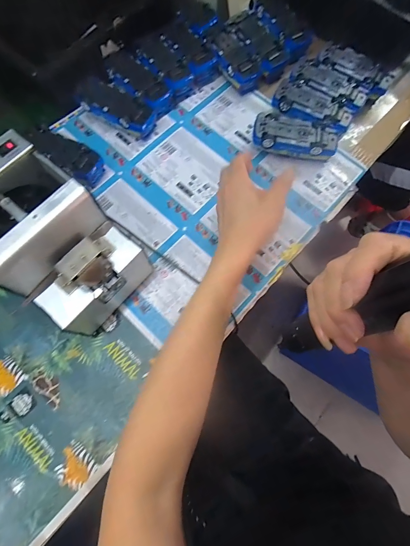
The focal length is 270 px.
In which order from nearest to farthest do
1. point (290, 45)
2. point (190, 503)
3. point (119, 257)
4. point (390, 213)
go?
point (119, 257)
point (190, 503)
point (290, 45)
point (390, 213)

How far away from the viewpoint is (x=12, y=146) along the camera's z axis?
0.936ft

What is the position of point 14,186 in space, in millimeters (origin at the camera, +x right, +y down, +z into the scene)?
(-206, -93, 297)

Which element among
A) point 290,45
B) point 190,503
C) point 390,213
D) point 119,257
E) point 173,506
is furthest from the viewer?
point 390,213

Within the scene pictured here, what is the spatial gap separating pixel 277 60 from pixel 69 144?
15.14 inches

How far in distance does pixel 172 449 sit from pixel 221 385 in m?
0.250

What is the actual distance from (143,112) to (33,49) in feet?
0.658

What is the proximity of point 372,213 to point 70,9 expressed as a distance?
1.069m

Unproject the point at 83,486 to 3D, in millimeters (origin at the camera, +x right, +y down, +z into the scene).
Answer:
(-142, 250, 322)

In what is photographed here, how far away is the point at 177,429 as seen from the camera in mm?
250

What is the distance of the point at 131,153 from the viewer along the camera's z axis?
1.506ft

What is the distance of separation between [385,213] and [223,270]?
99.5 centimetres

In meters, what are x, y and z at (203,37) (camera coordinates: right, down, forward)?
(-0.003, -0.412, 0.481)

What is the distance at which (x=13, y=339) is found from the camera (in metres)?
0.369

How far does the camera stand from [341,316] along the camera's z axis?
0.184 metres

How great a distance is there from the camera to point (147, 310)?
380 mm

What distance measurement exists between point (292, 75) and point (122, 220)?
373mm

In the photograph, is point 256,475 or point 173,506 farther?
point 256,475

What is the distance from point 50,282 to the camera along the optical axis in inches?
12.02

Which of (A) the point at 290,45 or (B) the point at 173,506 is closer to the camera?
(B) the point at 173,506

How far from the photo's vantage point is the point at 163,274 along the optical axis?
0.398 metres

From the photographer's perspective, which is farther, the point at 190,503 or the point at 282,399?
the point at 282,399

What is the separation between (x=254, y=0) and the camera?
514mm
